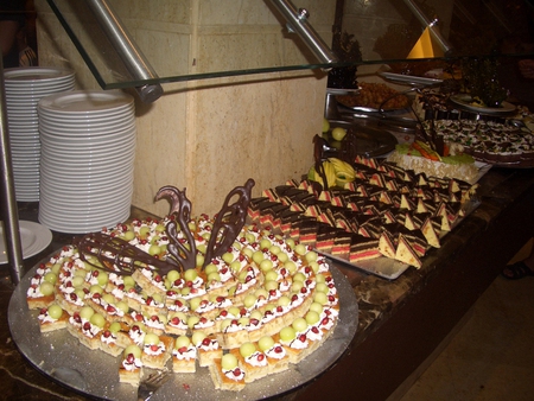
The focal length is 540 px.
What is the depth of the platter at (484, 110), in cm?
273.0
